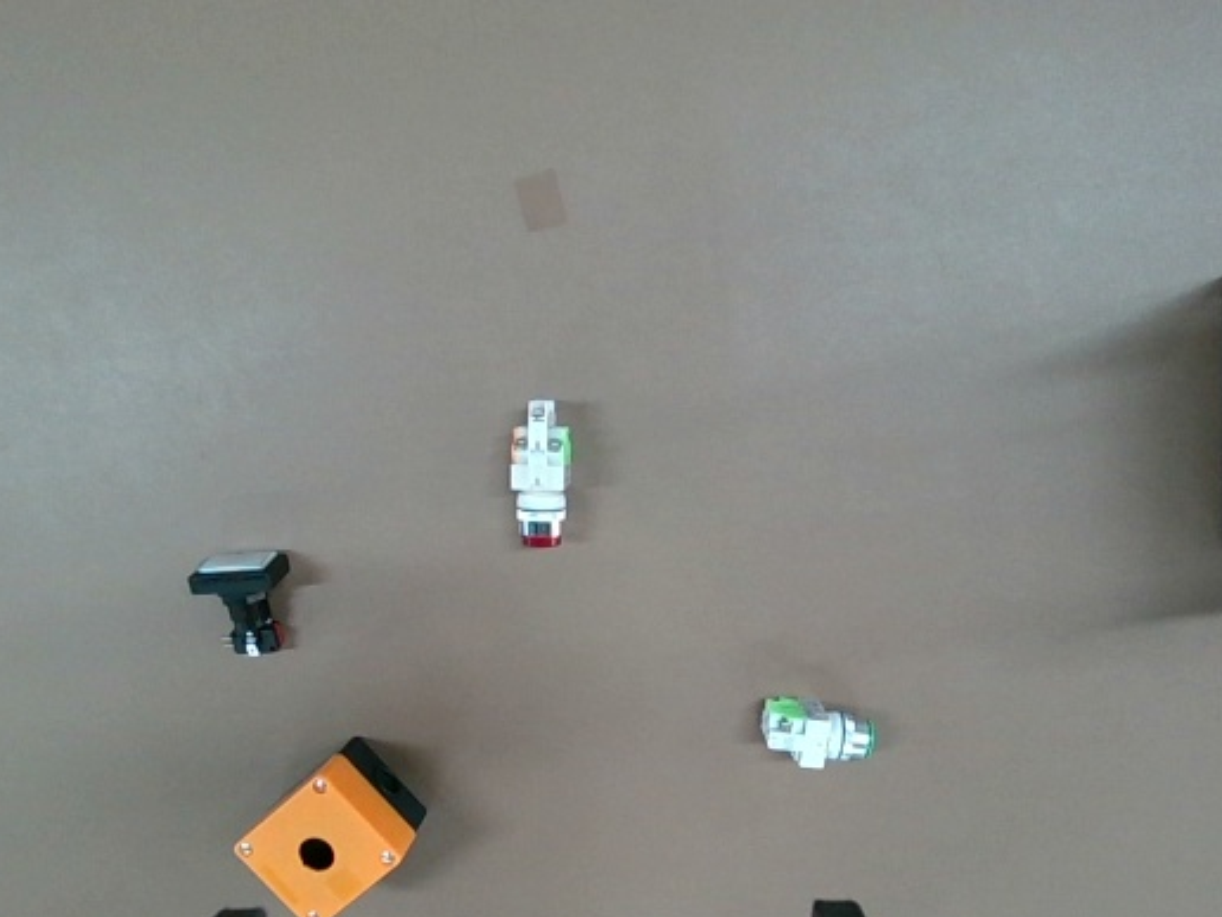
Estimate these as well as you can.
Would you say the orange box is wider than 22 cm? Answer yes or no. no
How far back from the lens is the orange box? The orange box sits about 53.8 cm away.
